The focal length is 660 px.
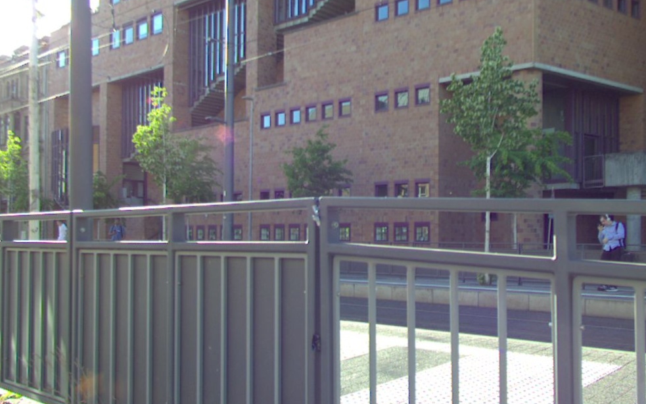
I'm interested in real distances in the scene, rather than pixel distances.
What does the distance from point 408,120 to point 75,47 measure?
29176 mm

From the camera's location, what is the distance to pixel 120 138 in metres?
50.9

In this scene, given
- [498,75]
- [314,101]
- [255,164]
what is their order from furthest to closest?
[255,164] > [314,101] > [498,75]

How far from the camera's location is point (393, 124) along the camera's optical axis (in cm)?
3220

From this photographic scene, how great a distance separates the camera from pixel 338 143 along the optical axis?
34.6 metres

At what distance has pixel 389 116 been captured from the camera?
32.4m

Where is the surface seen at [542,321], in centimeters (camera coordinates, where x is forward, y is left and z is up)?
(1076, -362, -191)

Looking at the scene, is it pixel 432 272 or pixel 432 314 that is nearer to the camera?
pixel 432 314

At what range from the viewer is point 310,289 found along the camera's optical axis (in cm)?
1512

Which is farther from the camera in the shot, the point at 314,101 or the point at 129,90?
the point at 129,90

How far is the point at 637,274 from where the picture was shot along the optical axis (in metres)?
13.4

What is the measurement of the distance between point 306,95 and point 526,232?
14.5m

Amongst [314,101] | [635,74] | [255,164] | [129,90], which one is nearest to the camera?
[635,74]

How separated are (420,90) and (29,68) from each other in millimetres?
27009

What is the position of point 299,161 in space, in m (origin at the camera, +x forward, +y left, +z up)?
(30.65, 1.05, 1.81)

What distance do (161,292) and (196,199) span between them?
581 inches

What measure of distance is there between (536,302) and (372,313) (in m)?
2.90

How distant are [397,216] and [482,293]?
768 inches

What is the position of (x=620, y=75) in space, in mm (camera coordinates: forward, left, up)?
(31405, -14152, 5802)

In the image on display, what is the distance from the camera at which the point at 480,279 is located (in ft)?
49.8

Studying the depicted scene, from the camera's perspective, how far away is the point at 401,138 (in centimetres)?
3190

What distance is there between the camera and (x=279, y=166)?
3748 cm

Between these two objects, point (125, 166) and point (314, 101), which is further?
point (125, 166)
